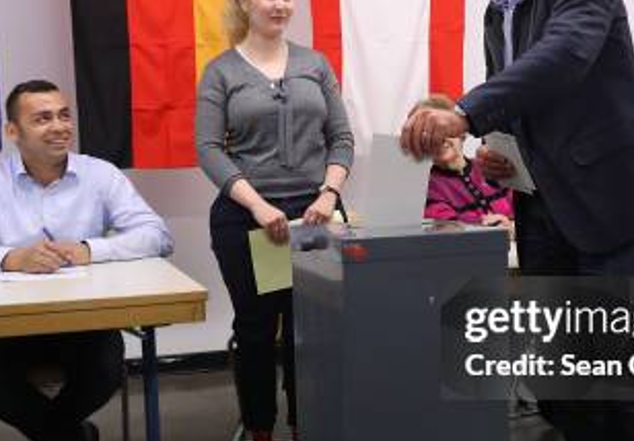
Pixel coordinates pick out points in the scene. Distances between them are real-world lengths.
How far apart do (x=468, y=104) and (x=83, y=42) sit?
2148 mm

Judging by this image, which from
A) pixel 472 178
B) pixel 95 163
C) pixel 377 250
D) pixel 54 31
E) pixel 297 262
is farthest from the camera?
pixel 54 31

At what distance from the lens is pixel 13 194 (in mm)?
2304

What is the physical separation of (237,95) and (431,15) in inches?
57.1

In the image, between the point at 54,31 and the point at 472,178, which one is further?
the point at 54,31

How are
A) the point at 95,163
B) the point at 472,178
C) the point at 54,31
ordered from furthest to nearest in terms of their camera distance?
the point at 54,31 > the point at 472,178 > the point at 95,163

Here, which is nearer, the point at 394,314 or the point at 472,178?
the point at 394,314

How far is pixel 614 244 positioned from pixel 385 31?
207 cm

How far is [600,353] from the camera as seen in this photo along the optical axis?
177 cm

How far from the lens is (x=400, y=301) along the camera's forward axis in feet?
4.62

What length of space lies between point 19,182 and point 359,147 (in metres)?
1.74

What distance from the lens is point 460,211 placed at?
110 inches

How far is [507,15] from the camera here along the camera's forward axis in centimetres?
183

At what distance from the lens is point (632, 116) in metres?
1.71

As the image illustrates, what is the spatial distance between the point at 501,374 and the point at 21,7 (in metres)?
2.80

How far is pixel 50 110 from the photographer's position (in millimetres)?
2278

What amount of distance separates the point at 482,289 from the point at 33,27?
107 inches

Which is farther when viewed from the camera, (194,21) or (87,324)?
(194,21)

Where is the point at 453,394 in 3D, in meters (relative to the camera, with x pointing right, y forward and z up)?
(0.23, 1.46, -0.30)

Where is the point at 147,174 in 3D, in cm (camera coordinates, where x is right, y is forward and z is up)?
(-73, 367, 20)

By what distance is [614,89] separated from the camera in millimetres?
1701

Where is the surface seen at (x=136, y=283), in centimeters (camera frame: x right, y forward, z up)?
(-39, 184, -13)

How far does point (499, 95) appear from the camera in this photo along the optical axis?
151 cm
